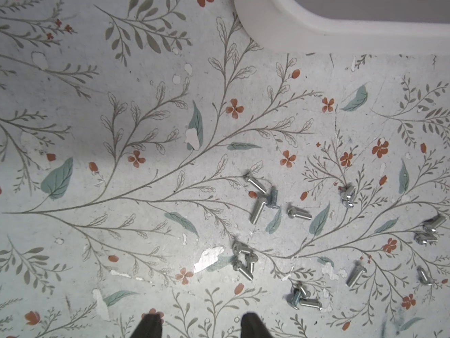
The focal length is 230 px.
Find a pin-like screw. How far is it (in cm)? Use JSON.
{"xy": [251, 180], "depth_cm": 19.3}
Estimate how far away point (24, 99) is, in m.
0.160
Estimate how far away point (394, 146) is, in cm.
21.2
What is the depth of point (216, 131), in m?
0.185
